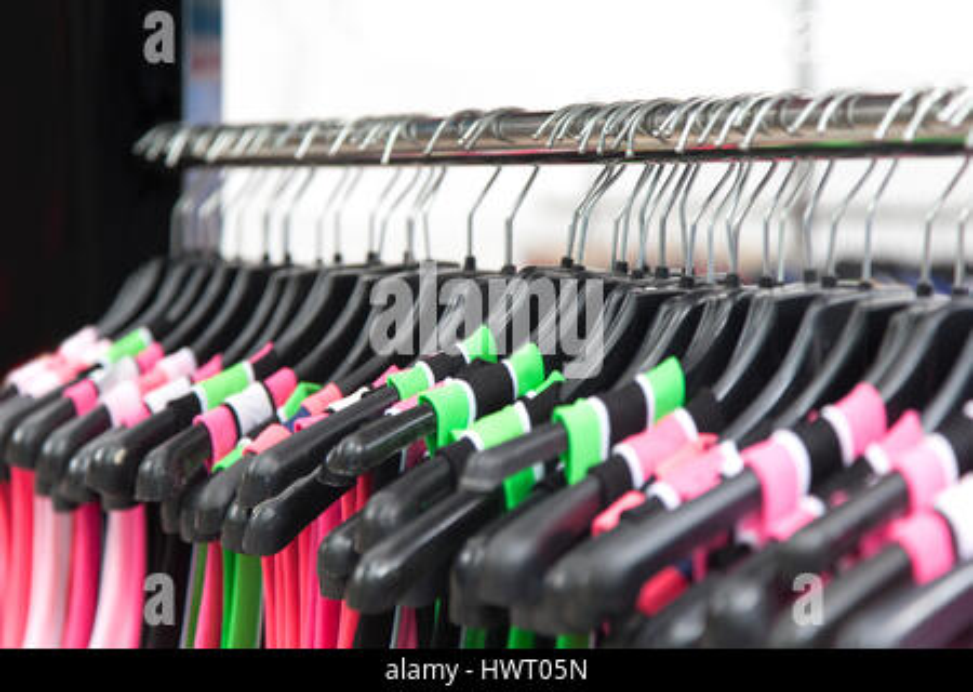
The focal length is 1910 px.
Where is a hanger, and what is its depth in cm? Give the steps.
Location: (809, 398)
Opposite edges: (736, 641), (909, 96)
Size in pixels = √((909 - 736)² + (641 - 96)²) = 572 px
True size ≈ 27.0 cm
Depth = focal length · true size / size in pixels = 1910 · 27.0 / 572 = 90.2 cm
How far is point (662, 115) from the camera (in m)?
1.01
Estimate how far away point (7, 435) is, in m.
1.14
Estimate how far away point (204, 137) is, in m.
1.30
